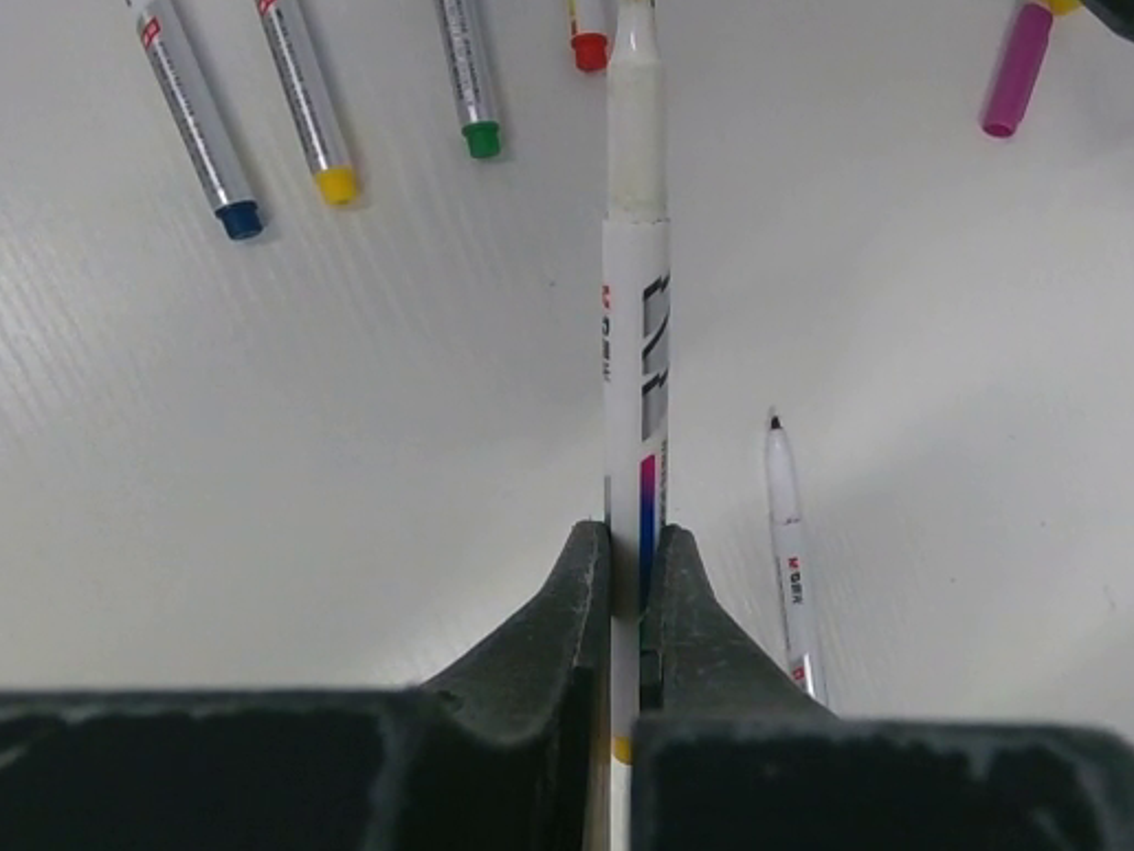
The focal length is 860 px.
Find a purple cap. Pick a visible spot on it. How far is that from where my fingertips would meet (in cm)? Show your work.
Where the fingertips would meet: at (685, 552), depth ≈ 14.9 cm
Purple cap: at (1020, 64), depth ≈ 28.0 cm
Forward = object depth − fingertip depth = 28.0 − 14.9 = 13.1 cm
Right of the fingertips ≈ 11.1 cm
Down from the fingertips ≈ -14.3 cm
Total distance = √(forward² + right² + down²) = √(13.1² + 11.1² + (-14.3)²) = 22.3 cm
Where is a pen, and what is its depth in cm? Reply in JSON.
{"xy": [170, 53], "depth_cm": 21.4}
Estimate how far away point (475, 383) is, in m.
0.25
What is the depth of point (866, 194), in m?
0.28
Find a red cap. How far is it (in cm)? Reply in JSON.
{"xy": [590, 47], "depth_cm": 24.3}
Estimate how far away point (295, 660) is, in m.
0.24
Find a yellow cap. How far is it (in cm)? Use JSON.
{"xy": [337, 183], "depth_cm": 22.7}
